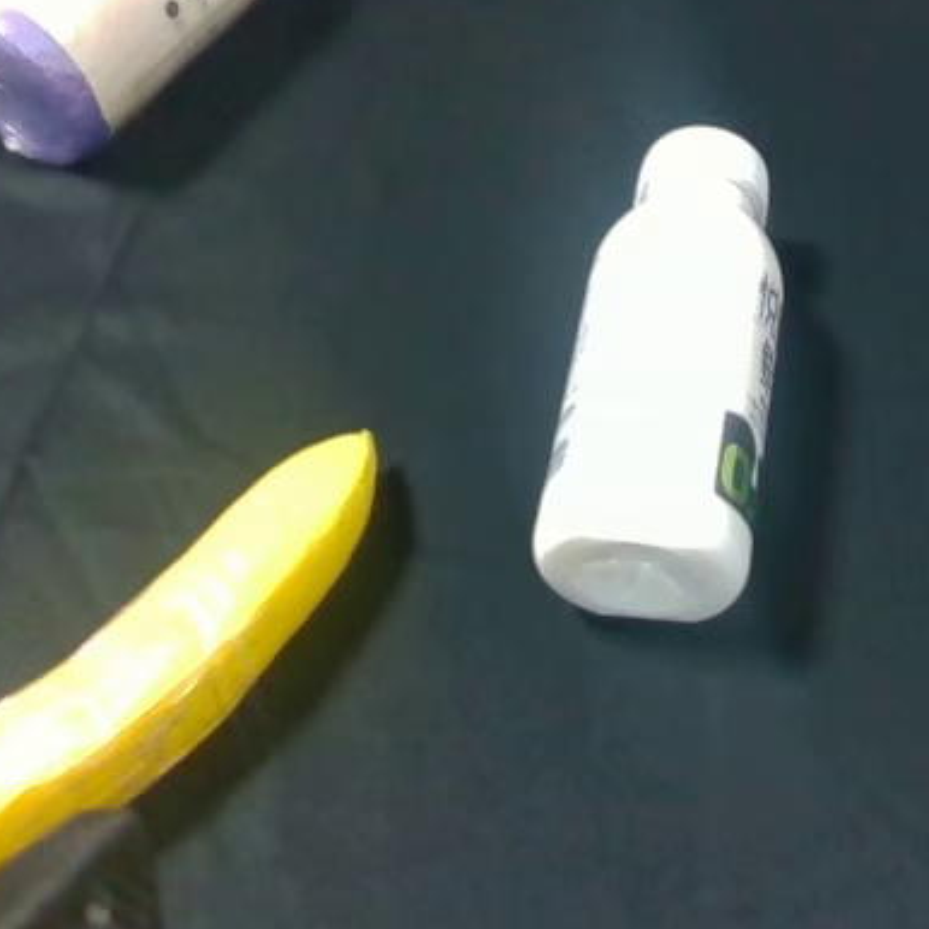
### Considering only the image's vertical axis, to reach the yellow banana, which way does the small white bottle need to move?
down

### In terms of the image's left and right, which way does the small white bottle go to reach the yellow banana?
left

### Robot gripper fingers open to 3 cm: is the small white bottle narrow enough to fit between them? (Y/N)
N.

